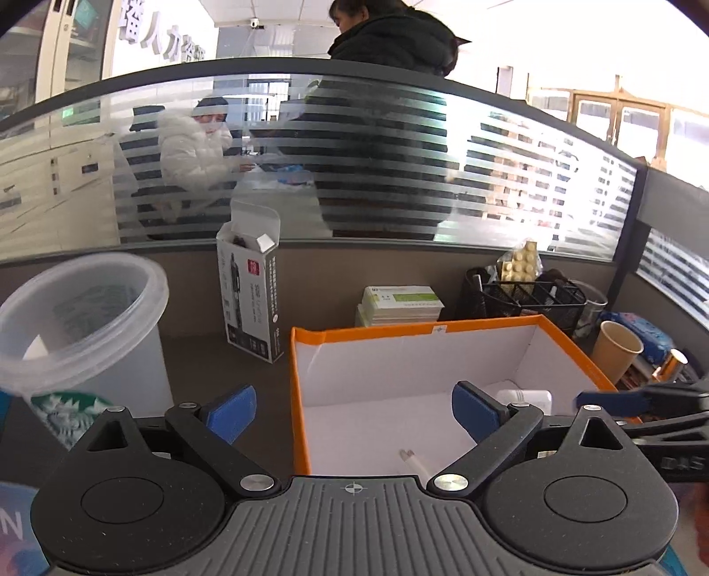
the surface at 174,331/the surface at 539,66 farther from lens: The surface at 539,66.
the surface at 433,467 camera distance: 11.3 inches.
the surface at 268,288 behind the surface at 251,561 (depth): 12.0 inches.
the paper cup @ 616,350 depth: 13.3 inches.
3D dist the paper cup @ 616,350 to the surface at 268,288: 17.7 inches.
spatial distance the surface at 174,331 to the surface at 433,467: 14.7 inches.
depth of the surface at 188,184: 13.1 inches.
the surface at 539,66 to the surface at 251,561 straight line: 225.1 inches.
